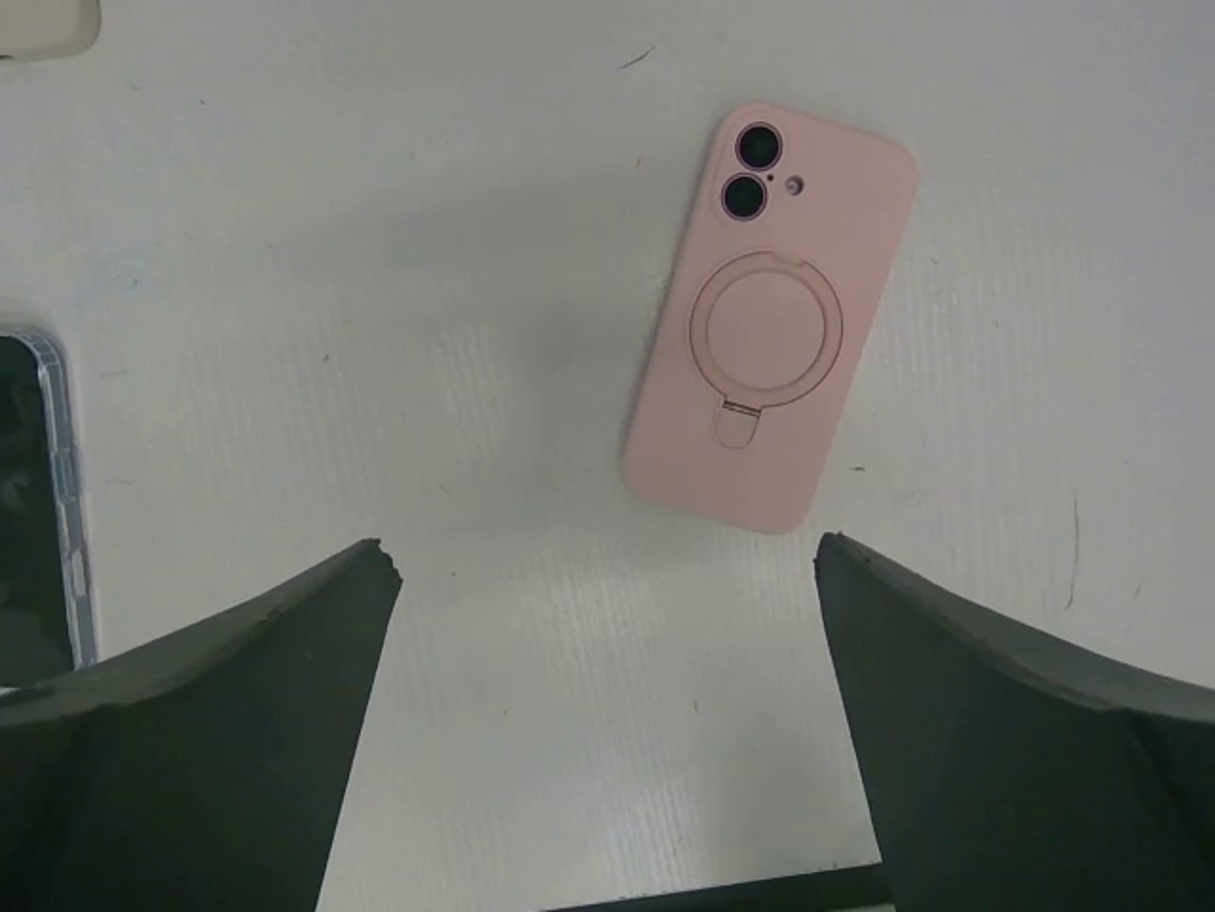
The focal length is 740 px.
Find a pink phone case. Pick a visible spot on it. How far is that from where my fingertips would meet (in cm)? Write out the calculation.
Where the fingertips would meet: pixel (602, 553), depth ≈ 14.9 cm
Pink phone case: pixel (769, 312), depth ≈ 28.0 cm
Forward = object depth − fingertip depth = 28.0 − 14.9 = 13.1 cm
Right of the fingertips ≈ 6.2 cm
Down from the fingertips ≈ -7.6 cm
Total distance = √(forward² + right² + down²) = √(13.1² + 6.2² + (-7.6)²) = 16.4 cm
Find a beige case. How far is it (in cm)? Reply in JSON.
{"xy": [57, 33], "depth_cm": 25.9}
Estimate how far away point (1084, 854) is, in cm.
6.7
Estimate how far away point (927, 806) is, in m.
0.099
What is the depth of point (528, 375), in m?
0.288
